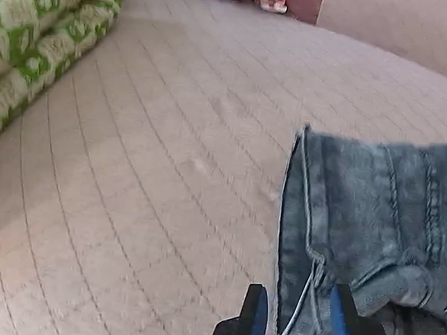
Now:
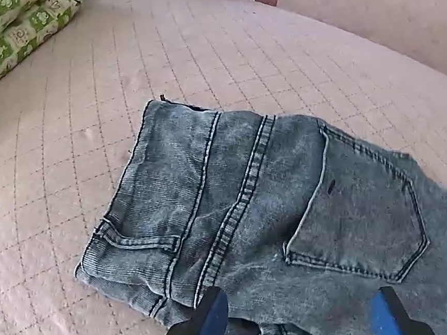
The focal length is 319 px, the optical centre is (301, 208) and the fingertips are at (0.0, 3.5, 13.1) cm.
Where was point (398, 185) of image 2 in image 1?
out of view
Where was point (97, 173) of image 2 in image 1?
[236, 215]
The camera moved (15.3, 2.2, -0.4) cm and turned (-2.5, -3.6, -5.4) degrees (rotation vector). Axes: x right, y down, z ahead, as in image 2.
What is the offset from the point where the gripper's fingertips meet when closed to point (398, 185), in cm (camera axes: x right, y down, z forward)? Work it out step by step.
In image 1: out of view, so can't triangulate
Estimated depth ≈ 26.4 cm
Right of the camera ≈ 8.3 cm
Down from the camera ≈ -2.0 cm
From the fingertips = (right, down, depth) - fingertips = (8.3, -2.0, 26.4) - (0.0, 3.5, 13.1) = (8.3, -5.5, 13.3) cm
Between the fingers? no
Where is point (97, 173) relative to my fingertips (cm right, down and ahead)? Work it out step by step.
In image 1: (236, 215)
Lens distortion: too large to triangulate
Estimated depth ≈ 24.6 cm
Right of the camera ≈ -18.5 cm
Down from the camera ≈ -3.2 cm
From the fingertips = (right, down, depth) - fingertips = (-18.5, -3.2, 24.6) - (0.0, 3.5, 13.1) = (-18.5, -6.7, 11.5) cm
Between the fingers? no
